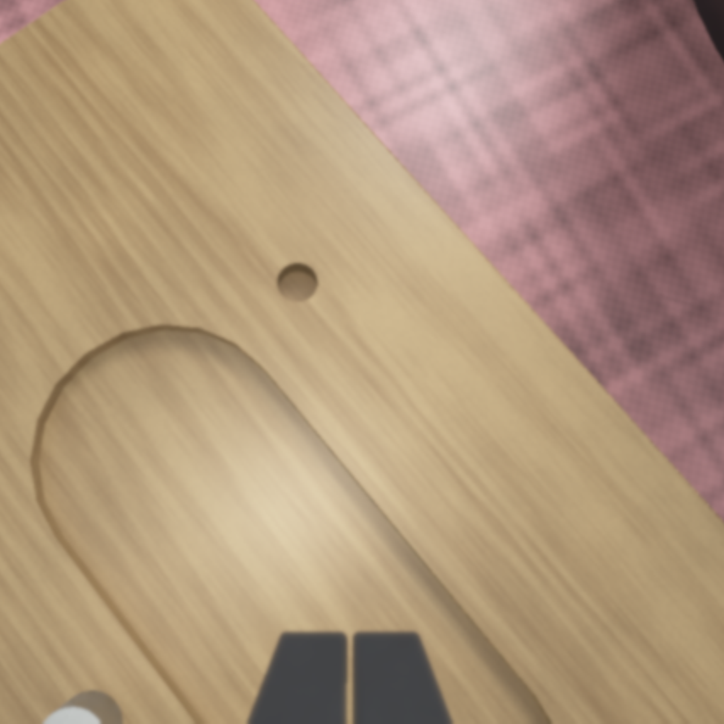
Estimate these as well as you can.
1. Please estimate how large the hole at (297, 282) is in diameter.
about 0.8 centimeters
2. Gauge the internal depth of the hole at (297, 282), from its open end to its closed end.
about 0.6 centimeters
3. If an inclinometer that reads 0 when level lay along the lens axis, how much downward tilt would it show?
about 80 deg
